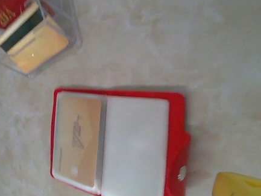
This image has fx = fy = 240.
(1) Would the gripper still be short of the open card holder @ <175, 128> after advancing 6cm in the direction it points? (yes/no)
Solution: yes
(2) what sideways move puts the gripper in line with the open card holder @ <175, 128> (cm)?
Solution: 6.1cm to the right
